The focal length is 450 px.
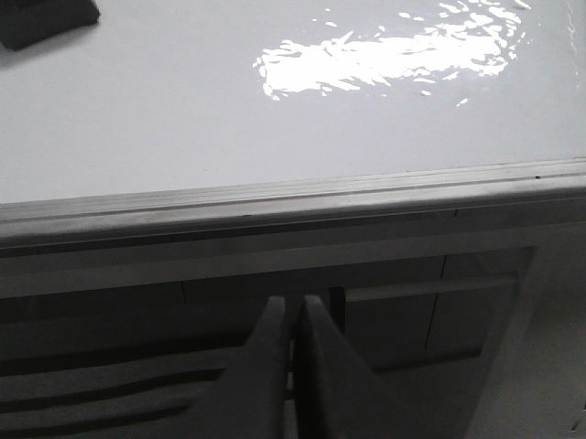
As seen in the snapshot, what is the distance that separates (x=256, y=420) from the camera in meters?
0.064

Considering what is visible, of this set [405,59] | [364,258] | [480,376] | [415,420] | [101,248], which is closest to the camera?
[415,420]

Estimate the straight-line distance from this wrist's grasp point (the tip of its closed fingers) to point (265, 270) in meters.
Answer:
0.178

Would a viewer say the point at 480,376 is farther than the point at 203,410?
Yes

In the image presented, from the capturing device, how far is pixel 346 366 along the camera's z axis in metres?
0.081

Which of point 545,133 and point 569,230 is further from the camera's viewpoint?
point 569,230

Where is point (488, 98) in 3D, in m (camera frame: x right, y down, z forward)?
(0.115, -0.061, 0.269)

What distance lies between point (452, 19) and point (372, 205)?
12.8cm

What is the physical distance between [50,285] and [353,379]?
256 mm

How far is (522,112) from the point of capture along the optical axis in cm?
26.8

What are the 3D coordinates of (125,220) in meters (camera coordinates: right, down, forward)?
(-0.087, 0.010, 0.237)

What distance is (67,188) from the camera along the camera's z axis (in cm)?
24.3

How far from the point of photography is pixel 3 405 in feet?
1.216

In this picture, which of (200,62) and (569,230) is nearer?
(200,62)

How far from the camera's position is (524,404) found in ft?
1.606

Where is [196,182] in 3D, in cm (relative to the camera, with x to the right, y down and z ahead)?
(-5.3, -1.0, 24.9)

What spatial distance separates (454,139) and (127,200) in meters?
0.186

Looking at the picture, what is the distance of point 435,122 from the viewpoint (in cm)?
26.4

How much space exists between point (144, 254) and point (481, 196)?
192 millimetres

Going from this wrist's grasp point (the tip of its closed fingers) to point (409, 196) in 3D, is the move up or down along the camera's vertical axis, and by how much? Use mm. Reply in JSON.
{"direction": "up", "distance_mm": 36}

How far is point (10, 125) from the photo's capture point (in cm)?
24.8

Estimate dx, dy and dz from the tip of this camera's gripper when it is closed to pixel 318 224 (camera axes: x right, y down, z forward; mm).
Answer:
(14, -20, 138)

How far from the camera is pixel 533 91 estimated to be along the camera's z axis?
0.887 feet

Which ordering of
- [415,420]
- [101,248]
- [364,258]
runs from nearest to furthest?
[415,420], [101,248], [364,258]

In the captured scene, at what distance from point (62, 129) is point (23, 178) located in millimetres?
33

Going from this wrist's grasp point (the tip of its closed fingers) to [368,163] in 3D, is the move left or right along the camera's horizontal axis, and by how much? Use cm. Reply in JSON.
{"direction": "right", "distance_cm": 4.3}

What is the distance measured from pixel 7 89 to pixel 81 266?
0.349ft
